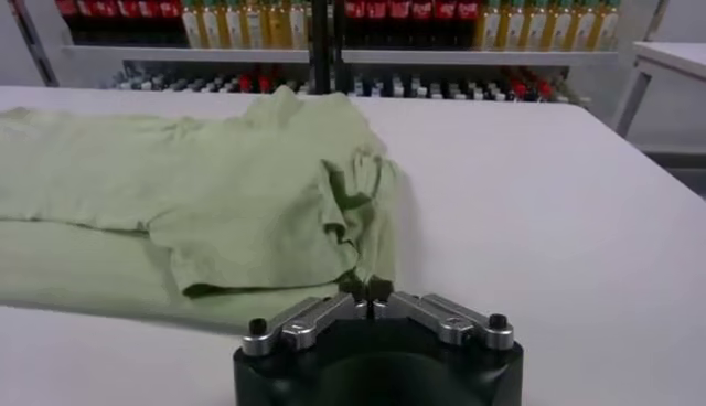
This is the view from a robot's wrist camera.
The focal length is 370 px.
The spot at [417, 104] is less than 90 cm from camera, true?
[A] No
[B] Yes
B
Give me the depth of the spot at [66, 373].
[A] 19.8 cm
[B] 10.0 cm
A
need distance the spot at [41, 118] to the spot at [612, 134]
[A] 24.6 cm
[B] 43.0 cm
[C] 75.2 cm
C
